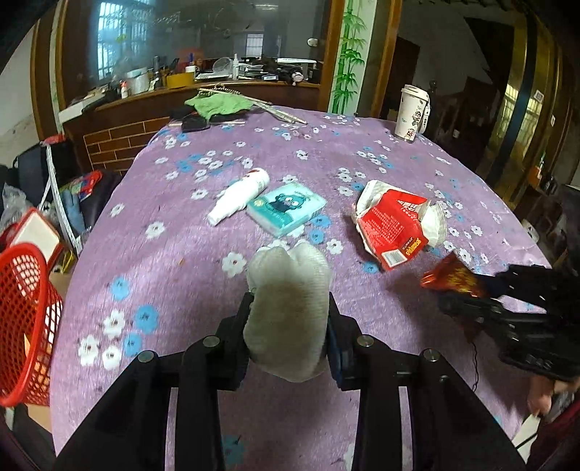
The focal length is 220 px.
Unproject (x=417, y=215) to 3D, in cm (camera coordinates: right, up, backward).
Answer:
(15.0, 3.0, -22.9)

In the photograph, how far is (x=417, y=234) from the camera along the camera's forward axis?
8.26 inches

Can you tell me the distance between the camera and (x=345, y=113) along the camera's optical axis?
95.3 cm

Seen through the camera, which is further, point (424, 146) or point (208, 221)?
point (424, 146)

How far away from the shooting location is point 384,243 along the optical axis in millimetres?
227

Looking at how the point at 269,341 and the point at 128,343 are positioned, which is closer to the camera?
the point at 269,341

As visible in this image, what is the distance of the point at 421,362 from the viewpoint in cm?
6.2

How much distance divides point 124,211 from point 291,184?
0.719 feet

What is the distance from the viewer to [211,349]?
0.237 ft

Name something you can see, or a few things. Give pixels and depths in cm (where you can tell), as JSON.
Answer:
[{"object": "white cup", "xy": [411, 112], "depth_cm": 51.3}, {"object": "teal tissue pack", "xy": [286, 208], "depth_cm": 23.5}, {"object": "crumpled white tissue wad", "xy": [288, 300], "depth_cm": 8.7}, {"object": "purple flowered tablecloth", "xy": [174, 261], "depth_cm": 19.0}, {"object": "red mesh basket", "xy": [25, 325]}, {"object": "white bottle", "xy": [241, 194], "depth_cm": 24.0}]

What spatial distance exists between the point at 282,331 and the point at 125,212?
261 millimetres

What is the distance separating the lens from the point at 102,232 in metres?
0.198

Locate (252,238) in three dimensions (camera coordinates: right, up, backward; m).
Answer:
(-0.036, 0.003, -0.223)

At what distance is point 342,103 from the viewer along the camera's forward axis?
0.914 meters

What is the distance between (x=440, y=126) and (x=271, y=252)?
11.315ft

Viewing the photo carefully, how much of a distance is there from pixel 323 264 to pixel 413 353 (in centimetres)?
13.1

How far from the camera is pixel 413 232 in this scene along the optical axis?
212 millimetres

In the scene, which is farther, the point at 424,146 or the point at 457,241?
the point at 424,146
